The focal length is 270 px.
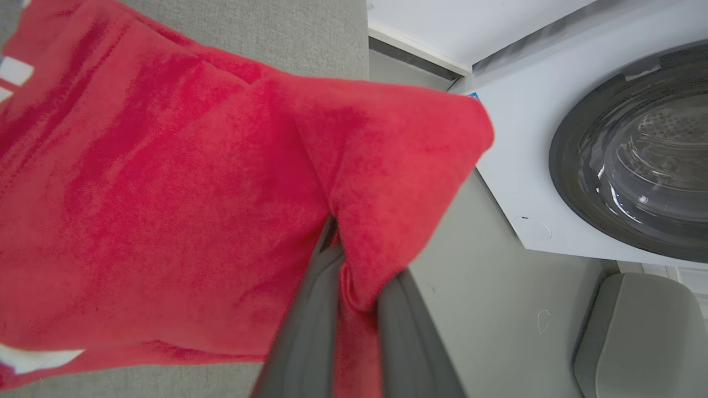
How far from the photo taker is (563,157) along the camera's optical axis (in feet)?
2.115

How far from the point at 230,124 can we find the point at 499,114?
72.0 cm

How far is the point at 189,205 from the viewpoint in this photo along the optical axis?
0.449 feet

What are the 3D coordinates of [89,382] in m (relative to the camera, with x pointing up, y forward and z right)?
(-0.096, 0.129, -0.134)

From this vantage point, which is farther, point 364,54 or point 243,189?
point 364,54

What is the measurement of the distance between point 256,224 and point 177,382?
0.351 feet

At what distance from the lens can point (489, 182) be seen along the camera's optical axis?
0.873 meters

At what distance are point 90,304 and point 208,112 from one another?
10.7 centimetres

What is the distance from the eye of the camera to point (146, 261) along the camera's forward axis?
131 millimetres

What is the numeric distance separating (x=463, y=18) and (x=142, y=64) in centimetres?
64.8

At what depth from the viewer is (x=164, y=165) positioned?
0.132 meters

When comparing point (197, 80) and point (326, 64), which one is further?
point (326, 64)

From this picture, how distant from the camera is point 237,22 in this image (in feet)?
0.574

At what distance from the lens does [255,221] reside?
0.457ft

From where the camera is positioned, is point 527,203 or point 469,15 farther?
point 527,203

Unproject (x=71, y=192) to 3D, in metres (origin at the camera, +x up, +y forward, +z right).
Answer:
(0.001, 0.117, -0.127)

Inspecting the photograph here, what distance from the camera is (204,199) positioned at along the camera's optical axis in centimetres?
13.9

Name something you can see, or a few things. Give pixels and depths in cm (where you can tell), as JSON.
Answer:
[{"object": "garment", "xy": [166, 193], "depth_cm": 13.3}, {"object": "dark round door", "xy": [635, 155]}]
